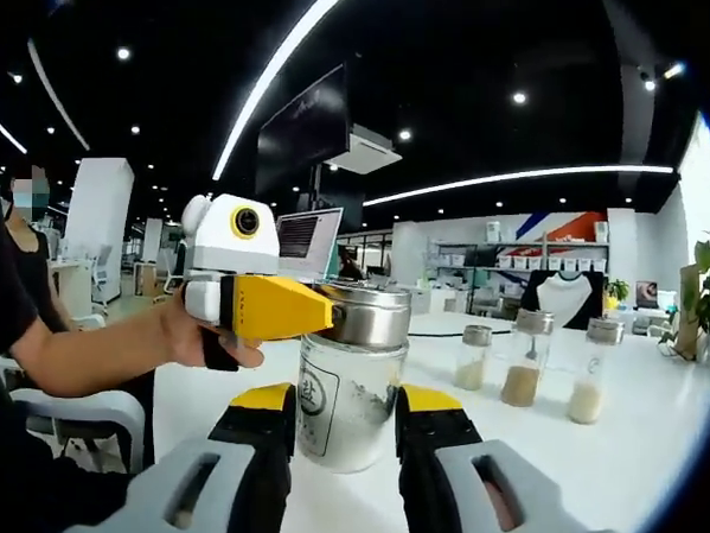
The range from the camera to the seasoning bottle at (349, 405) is eight centimetres.
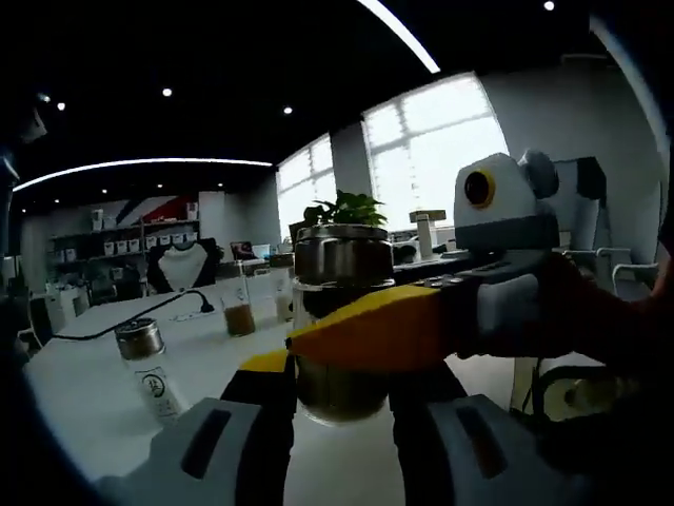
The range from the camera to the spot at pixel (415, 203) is two hundred forty-two centimetres.
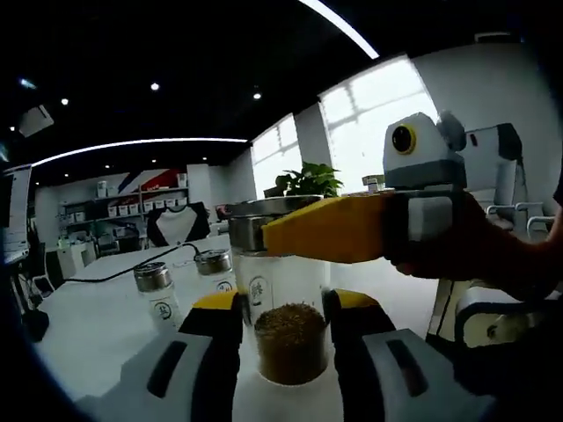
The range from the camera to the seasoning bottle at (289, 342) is eight centimetres.
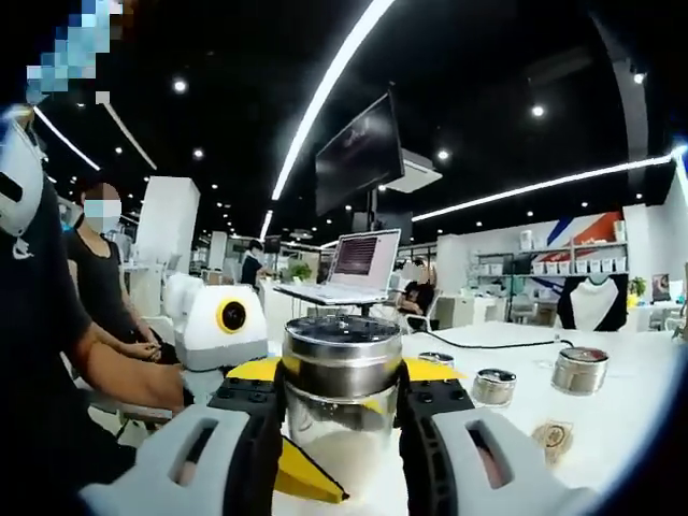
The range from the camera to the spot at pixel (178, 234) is three hundred sixty centimetres.
